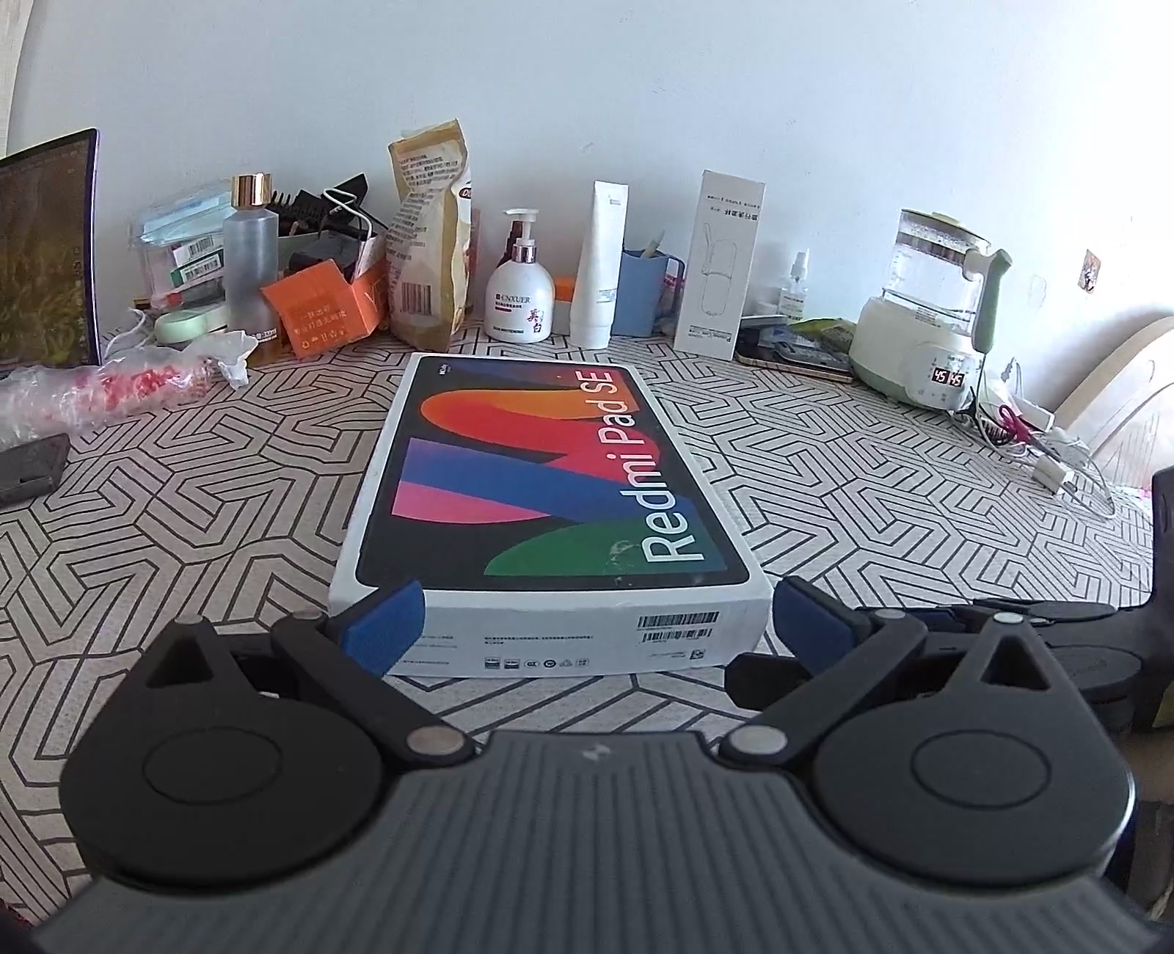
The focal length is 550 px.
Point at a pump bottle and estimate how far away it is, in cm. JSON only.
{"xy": [519, 294], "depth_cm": 55.6}
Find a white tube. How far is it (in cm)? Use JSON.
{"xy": [602, 265], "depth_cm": 55.6}
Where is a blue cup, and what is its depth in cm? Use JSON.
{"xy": [646, 294], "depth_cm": 63.4}
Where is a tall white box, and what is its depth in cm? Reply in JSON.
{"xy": [719, 265], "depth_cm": 58.2}
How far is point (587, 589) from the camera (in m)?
0.203
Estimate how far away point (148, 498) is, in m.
0.258
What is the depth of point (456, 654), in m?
0.196
